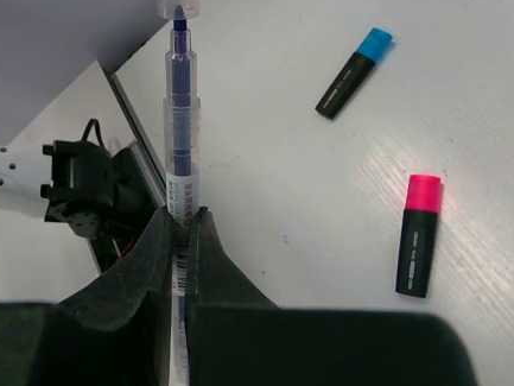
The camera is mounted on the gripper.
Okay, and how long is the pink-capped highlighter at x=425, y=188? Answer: Approx. 104 millimeters.
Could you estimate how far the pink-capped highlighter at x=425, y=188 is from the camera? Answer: Approx. 403 millimeters.
